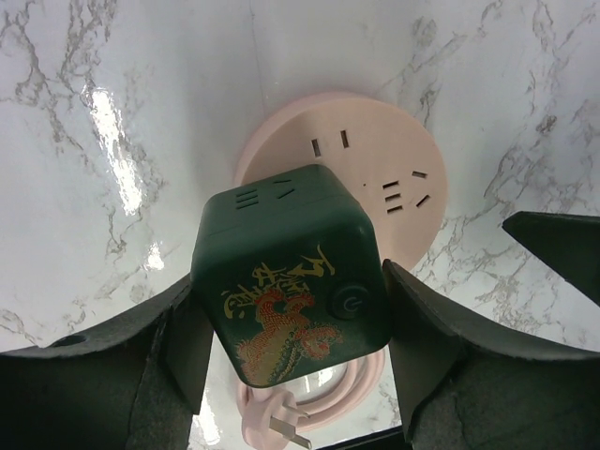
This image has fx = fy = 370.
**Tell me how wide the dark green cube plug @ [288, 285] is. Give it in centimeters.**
About 5.4 cm, judging by the image.

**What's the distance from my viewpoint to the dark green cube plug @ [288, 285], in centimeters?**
About 10.9 cm from the camera.

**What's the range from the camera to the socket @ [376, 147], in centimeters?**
I'd estimate 15.9 cm.

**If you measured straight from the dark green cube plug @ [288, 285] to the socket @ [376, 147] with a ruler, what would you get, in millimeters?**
My estimate is 80 mm.

